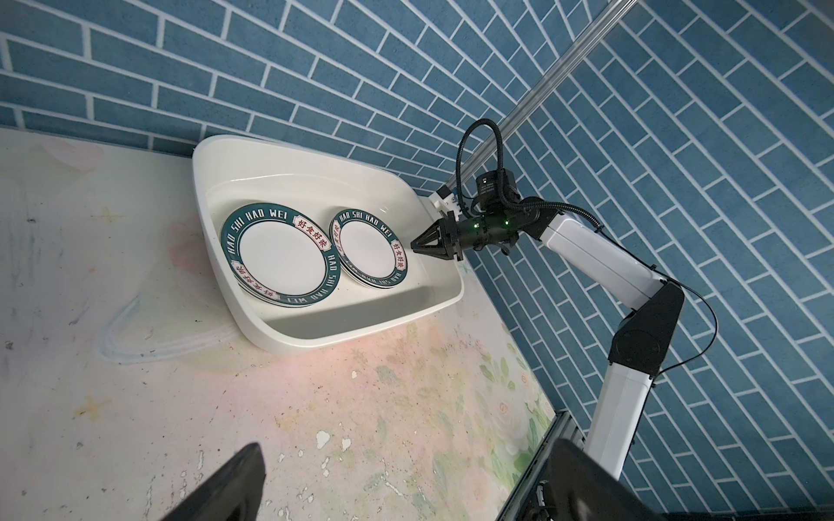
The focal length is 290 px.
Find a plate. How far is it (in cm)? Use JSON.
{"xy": [282, 257], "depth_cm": 45.4}
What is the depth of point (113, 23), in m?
0.33
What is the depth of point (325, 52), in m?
0.45
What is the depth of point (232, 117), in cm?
46.6
